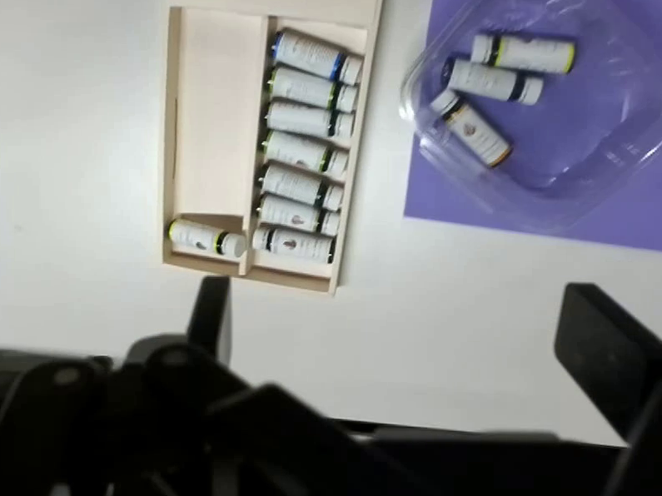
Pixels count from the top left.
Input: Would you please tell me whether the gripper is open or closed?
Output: It is open.
Input: The single bottle at (197, 238) is how far from the camera? Measure in inches.
Output: 23 inches.
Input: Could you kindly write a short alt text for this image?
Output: Small labelled bottles in a wooden box and a clear container, seen from above past a black gripper.
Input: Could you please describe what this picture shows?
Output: A robot gripper's view of a white table holding a divided wooden box of small labelled bottles, next to a clear plastic container with more bottles on a purple sheet.
Input: i need the depth for the off-white table at (64, 146)
Measure in inches.
Output: 23 inches.
